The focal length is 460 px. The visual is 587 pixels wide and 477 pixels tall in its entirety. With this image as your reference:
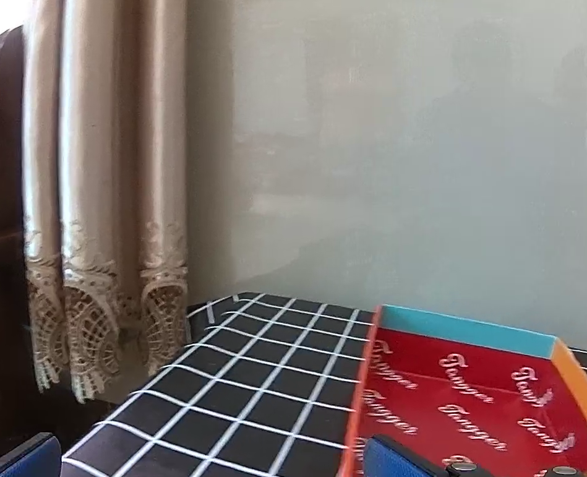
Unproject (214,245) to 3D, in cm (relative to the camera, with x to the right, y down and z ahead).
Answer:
(-10.9, 1.0, 64.3)

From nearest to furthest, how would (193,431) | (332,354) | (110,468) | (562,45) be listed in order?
(110,468) < (193,431) < (332,354) < (562,45)

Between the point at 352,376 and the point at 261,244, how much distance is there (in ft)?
0.942

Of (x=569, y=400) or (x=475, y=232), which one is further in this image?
(x=475, y=232)

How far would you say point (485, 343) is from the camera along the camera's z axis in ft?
1.208

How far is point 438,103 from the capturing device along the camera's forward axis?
1.776 feet

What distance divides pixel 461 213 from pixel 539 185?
0.112m

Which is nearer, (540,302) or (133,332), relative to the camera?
(540,302)

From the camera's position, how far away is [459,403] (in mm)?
341

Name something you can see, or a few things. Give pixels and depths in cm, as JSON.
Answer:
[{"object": "cloth", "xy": [214, 425], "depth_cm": 28.6}, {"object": "tray", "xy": [461, 394], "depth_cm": 35.5}]

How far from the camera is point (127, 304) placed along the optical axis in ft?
1.902

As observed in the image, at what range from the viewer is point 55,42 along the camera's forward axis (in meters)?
0.469

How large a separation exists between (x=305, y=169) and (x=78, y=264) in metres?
0.305

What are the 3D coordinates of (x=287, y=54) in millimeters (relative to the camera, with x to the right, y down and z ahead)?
(0, -243, 578)

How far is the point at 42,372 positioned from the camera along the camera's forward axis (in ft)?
1.696

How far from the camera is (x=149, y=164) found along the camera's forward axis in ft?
1.806

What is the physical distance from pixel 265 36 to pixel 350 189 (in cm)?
23.2

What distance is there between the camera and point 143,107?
54.0cm
